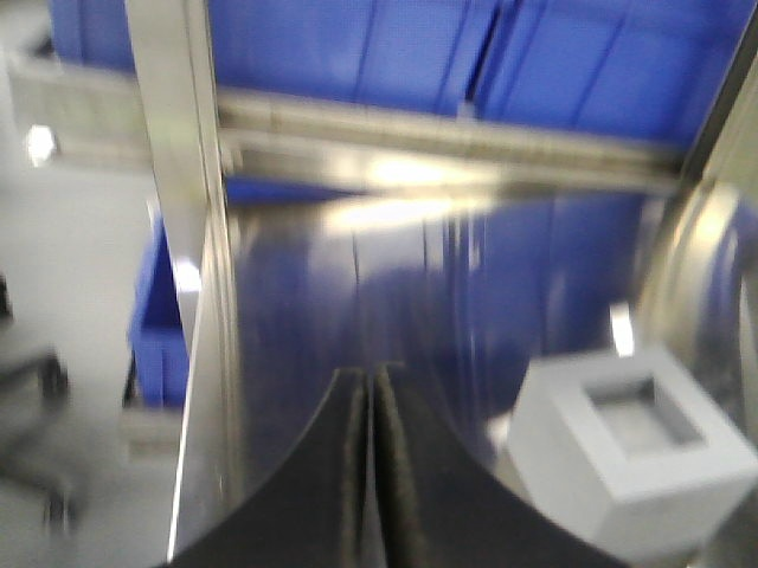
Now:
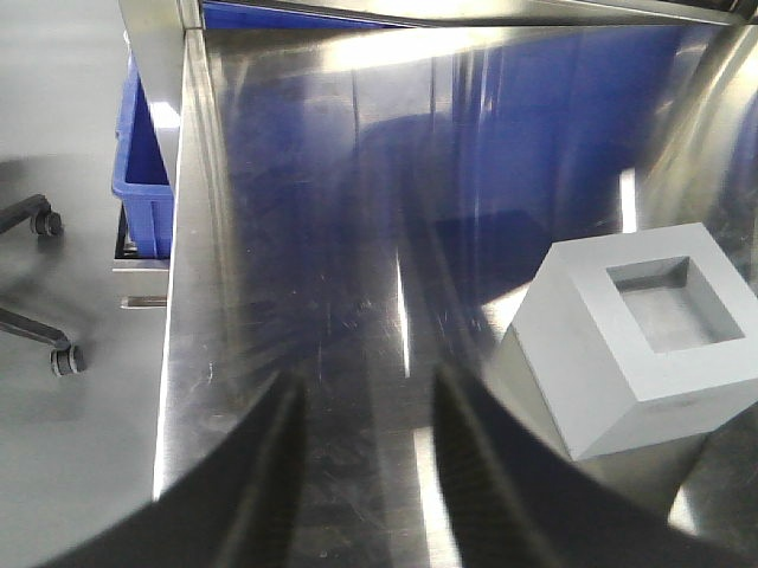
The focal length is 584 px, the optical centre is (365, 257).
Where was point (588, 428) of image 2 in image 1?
hidden
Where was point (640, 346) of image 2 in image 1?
[613, 451]
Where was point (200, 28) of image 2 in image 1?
[223, 204]
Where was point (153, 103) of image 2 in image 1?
[176, 262]
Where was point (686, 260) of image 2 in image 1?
[651, 377]
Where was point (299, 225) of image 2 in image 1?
[304, 360]
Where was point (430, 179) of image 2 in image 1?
[424, 319]
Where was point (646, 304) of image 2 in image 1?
[620, 418]
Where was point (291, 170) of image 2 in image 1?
[299, 313]
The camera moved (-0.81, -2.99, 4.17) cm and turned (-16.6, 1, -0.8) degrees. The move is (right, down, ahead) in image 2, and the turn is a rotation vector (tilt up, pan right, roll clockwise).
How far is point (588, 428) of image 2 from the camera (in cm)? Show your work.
In image 1: hidden, so can't triangulate
Depth by eye ≈ 29.2 cm
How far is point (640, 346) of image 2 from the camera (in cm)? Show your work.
In image 1: (613, 451)
Lens distortion: small
Corrected for the turn = (613, 451) rotated by (16.6, -1, 0.8) degrees = (587, 278)
Disparity in y = 278 - 346 = -68 px
Pixels from centre = 278 - 257 = 21 px
Depth = (focal length · move down - pixels from centre · move ahead) / disparity = (584 · (-2.99) - 21 · 4.17) / (-68) = (-1746.16 - 87.57) / (-68) = -1833.73 / (-68) = 27.0 cm
